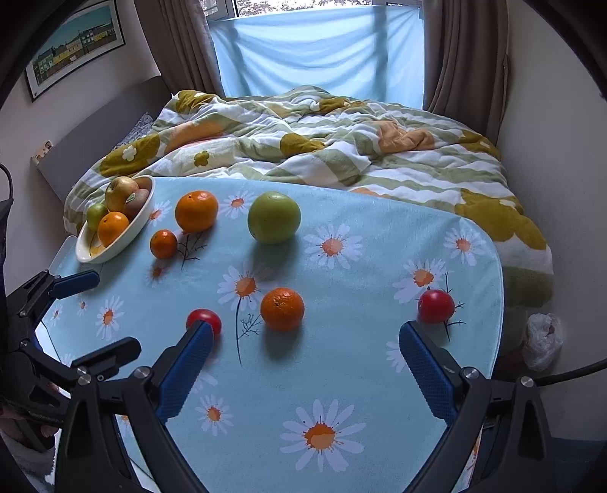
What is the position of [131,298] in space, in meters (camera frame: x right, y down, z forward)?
(-0.218, 0.050, 0.233)

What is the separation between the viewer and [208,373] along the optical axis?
0.178 metres

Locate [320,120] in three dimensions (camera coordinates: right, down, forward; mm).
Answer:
(72, -579, 851)

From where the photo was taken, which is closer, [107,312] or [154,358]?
[154,358]

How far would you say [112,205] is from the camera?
30.0 cm

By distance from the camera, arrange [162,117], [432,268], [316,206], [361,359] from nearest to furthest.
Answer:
[361,359]
[432,268]
[316,206]
[162,117]

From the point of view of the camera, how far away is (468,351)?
154 millimetres

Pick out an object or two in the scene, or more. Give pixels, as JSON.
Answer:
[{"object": "rumpled quilt", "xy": [323, 144]}]

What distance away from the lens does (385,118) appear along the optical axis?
744 mm

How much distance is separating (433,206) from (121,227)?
56.5cm

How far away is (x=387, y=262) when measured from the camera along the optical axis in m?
0.222

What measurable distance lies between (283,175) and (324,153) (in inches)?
4.84

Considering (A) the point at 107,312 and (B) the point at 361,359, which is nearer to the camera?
(B) the point at 361,359

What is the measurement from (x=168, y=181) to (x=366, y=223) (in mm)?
371

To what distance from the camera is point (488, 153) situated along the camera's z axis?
61.2cm

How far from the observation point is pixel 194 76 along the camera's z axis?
105.3 cm

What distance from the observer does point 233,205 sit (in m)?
0.300

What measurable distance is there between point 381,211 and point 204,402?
0.898 feet
